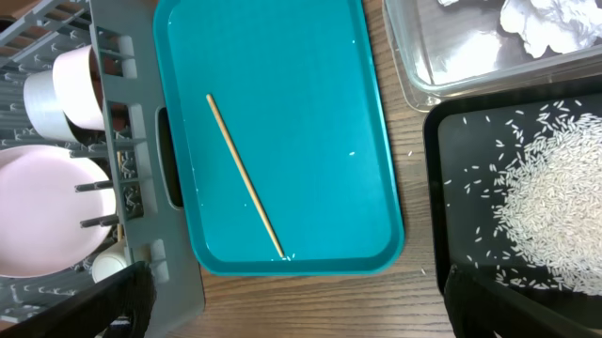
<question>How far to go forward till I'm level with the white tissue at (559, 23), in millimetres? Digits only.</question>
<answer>197</answer>
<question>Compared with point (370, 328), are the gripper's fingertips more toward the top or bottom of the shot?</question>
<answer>top</answer>
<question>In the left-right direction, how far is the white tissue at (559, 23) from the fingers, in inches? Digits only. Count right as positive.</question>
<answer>8.1</answer>
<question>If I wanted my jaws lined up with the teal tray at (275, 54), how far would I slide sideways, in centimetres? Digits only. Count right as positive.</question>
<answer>-3.1</answer>
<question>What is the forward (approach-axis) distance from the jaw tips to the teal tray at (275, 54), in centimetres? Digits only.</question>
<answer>32.1</answer>
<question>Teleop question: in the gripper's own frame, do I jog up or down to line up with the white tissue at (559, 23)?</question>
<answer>up</answer>
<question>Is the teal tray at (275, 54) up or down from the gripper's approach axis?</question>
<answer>up</answer>
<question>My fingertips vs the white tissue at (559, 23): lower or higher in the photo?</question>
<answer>lower</answer>
